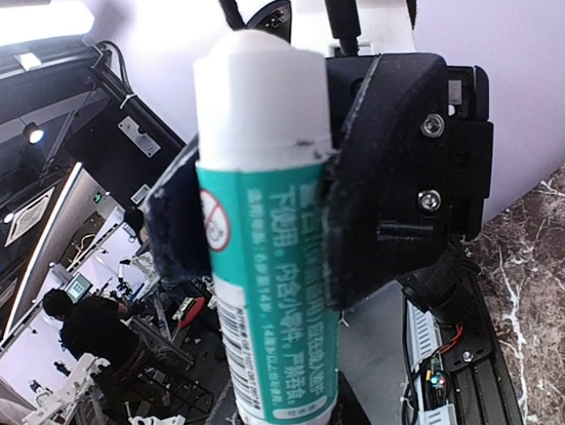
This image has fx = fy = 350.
distance from camera to the spot at pixel column 449, row 22?
Answer: 46.2 cm.
How much distance separates the camera from the spot at pixel column 30, row 262?
Answer: 403.8 cm.
What is the depth value of the spot at pixel column 138, row 38?
Answer: 55.7 cm.
What is the Euclidean distance between the spot at pixel column 387, row 293 and the spot at pixel column 30, row 262?
Answer: 507.8 cm.
The spot at pixel column 468, row 172 and the spot at pixel column 15, row 379: distance?
Answer: 332.3 cm.
